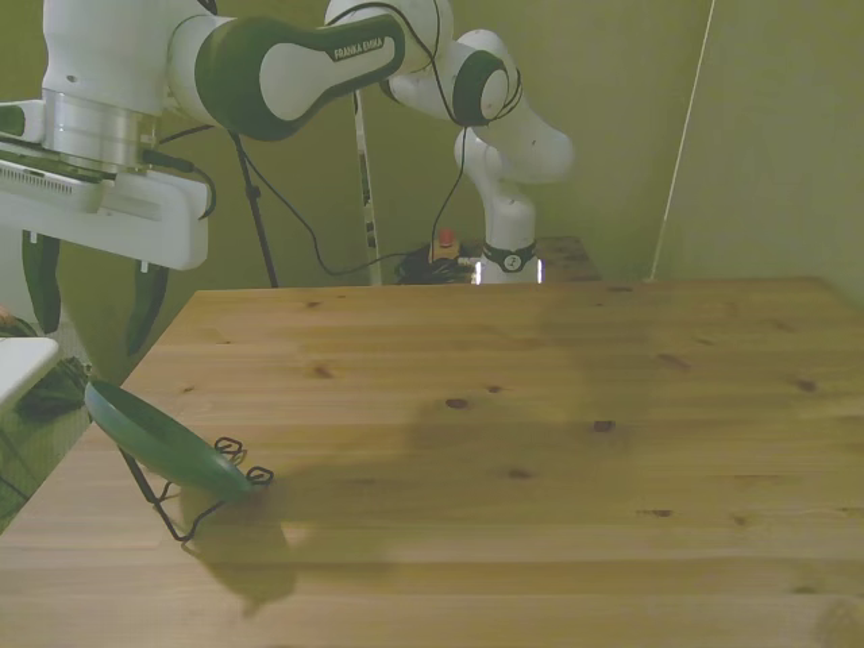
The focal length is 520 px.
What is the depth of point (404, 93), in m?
0.80
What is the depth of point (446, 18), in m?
0.69
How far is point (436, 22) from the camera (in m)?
0.67
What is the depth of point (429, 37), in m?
0.67
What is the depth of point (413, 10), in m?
0.63
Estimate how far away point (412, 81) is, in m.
0.77
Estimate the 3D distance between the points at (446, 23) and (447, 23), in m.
0.004
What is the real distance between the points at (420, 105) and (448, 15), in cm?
13.4
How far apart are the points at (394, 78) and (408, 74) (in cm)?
3.4
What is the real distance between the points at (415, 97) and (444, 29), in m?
0.12
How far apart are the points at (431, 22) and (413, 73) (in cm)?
9.8
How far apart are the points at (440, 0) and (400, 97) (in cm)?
16.3
